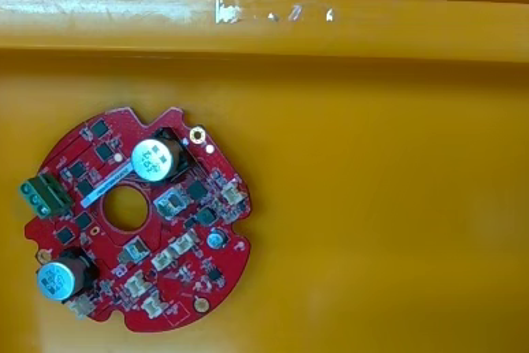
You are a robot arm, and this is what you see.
gripper opening for the circuit board at x=134, y=220: 0.085 m.
the circuit board at x=134, y=220 depth from viewpoint: 0.218 m.
